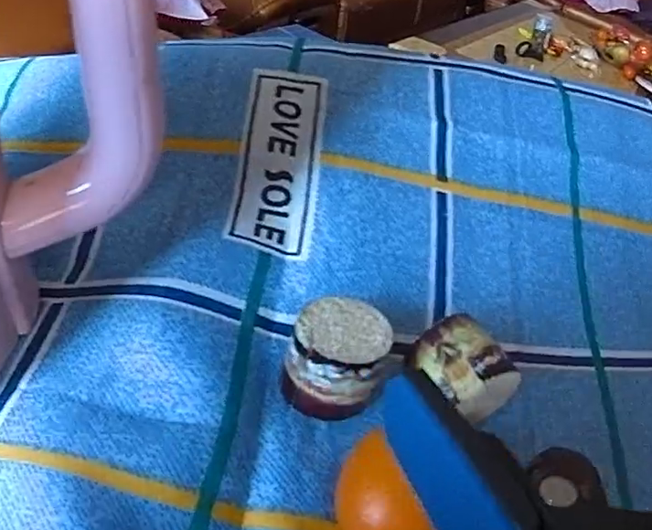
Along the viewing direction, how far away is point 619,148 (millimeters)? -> 287 millimeters.
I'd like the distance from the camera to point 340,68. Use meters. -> 0.277 meters.
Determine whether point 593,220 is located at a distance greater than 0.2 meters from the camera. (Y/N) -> Y.
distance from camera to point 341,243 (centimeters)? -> 23.6 centimeters.
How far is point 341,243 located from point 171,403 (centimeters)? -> 9.9 centimeters.
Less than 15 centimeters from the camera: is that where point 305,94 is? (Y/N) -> N.
